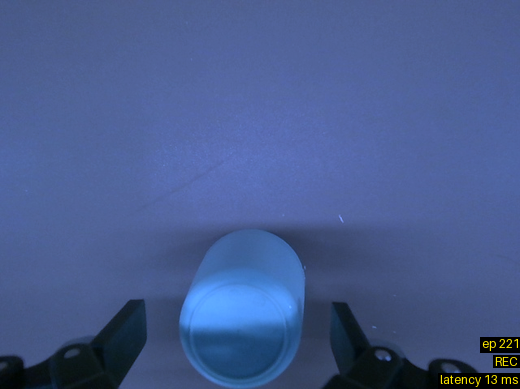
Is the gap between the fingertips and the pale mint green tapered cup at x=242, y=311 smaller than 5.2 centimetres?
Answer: Yes.
